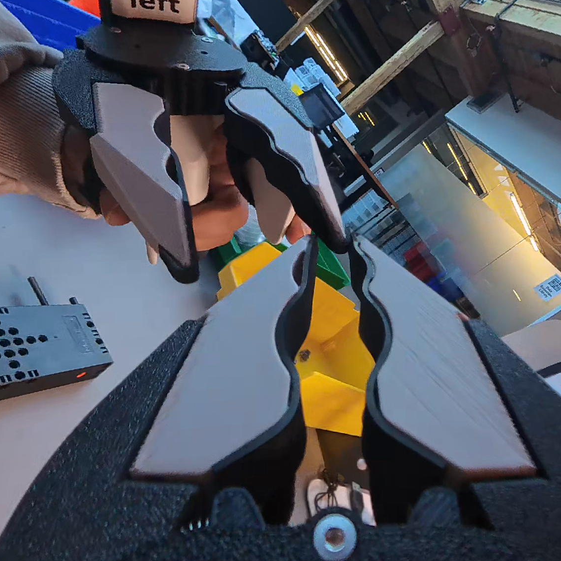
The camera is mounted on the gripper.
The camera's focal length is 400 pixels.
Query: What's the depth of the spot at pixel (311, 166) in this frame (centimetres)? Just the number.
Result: 15.7
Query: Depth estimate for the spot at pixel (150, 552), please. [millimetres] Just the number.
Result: 53
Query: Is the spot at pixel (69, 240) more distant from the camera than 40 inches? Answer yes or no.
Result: No
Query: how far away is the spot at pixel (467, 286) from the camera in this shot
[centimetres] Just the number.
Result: 449.4
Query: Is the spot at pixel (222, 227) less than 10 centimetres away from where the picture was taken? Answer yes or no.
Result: No
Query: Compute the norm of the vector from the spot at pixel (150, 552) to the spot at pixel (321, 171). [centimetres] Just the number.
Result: 13.7
